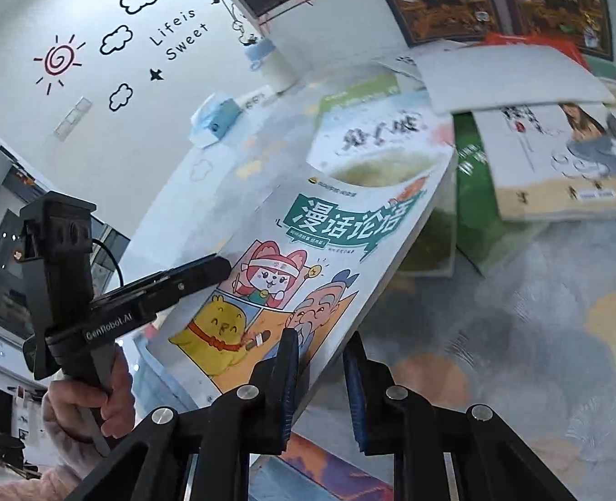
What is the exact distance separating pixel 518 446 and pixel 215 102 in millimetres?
774

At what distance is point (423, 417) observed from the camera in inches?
2.44

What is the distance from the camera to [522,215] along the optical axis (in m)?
0.147

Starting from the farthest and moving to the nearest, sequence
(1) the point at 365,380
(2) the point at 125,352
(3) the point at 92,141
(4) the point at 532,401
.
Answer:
1. (3) the point at 92,141
2. (2) the point at 125,352
3. (4) the point at 532,401
4. (1) the point at 365,380

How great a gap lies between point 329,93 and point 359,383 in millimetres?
482

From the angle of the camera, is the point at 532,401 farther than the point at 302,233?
No

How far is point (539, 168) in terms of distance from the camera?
15.2cm

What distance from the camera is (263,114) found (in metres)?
0.562

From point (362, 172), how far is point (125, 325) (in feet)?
0.761

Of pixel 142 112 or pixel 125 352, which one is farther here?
pixel 142 112

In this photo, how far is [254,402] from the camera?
0.243 feet

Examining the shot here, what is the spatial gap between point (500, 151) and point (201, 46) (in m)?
1.997

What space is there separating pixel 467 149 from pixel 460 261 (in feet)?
0.351

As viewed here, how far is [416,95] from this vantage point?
0.267m

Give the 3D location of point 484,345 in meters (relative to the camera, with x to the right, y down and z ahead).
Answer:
(0.109, 0.057, 0.140)

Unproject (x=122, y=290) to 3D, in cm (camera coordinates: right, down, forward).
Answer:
(-15.8, 3.1, 19.8)

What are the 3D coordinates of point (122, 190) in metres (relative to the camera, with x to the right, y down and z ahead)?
(-1.042, -0.352, 1.297)

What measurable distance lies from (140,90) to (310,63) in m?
1.252

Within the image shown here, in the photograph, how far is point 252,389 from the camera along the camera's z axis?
0.079 m

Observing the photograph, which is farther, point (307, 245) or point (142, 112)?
point (142, 112)

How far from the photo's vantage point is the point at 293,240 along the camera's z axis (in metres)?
0.200

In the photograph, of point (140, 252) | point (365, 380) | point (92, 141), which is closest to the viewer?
point (365, 380)

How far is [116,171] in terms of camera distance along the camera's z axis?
4.070 ft
